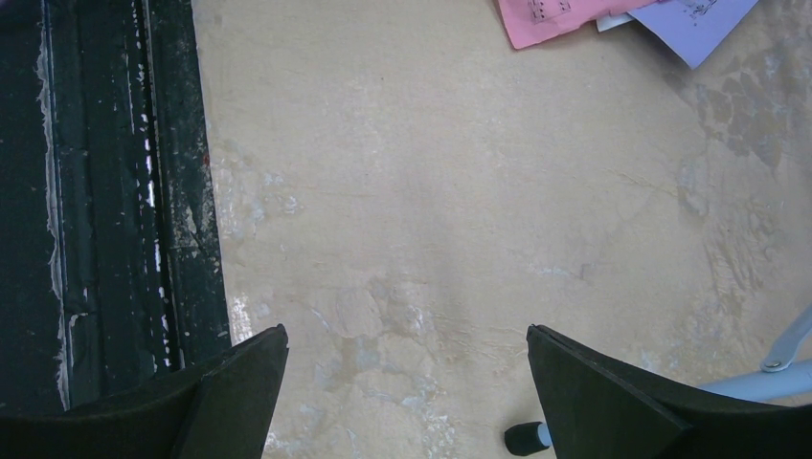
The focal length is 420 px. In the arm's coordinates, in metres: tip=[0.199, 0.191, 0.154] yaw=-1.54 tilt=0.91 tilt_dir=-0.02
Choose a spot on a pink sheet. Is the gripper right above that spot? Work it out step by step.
Pink sheet: at (542, 24)
Spot straight below the gripper: (391, 323)
Gap right in the image ≈ 0.114 m
Gap up in the image ≈ 0.225 m
Image right, in the arm's axes = (cos(yaw), sin(yaw)) = (cos(-1.54), sin(-1.54)) = (0.031, -1.000)
Image up, in the arm's axes = (-sin(yaw), cos(yaw)) = (1.000, 0.031)
Move = gap right × image right + gap up × image up = 0.114 × (0.031, -1.000) + 0.225 × (1.000, 0.031) = (0.229, -0.107) m
Goal = tip + move = (0.199, 0.191) + (0.229, -0.107) = (0.428, 0.084) m
Length of the move = √(0.229² + (-0.107)²) = 0.253 m
Lined up (within 0.02 m)? 0.253 ≥ 0.02, so no
